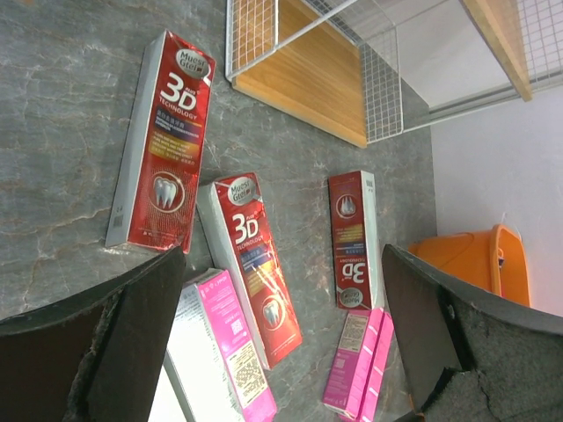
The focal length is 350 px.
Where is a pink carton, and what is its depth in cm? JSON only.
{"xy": [343, 396], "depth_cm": 44.3}
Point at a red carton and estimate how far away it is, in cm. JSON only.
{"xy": [358, 274], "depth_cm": 48.3}
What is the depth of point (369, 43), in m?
0.677
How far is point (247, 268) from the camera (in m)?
0.340
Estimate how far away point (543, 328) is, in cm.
6.3
